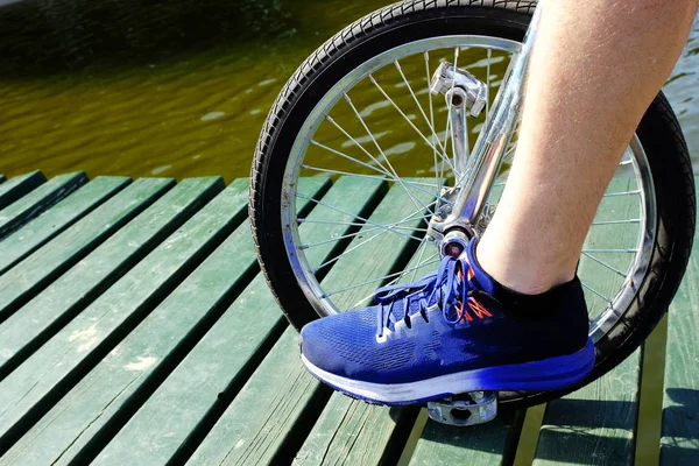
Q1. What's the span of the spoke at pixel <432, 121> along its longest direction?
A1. Based on the photo, the length of the spoke at pixel <432, 121> is estimated at 0.17 m.

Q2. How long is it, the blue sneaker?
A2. A ruler laid along the blue sneaker would read about 0.29 m.

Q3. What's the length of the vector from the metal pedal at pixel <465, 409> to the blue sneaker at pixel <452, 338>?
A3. A string stretched from the metal pedal at pixel <465, 409> to the blue sneaker at pixel <452, 338> would measure 0.13 m.

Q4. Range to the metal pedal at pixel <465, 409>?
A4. Relative to the camera, the metal pedal at pixel <465, 409> sits at a depth of 1.40 m.

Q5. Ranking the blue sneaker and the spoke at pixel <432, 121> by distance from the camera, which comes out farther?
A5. Of the pair the blue sneaker and the spoke at pixel <432, 121>, the one farther out is the spoke.

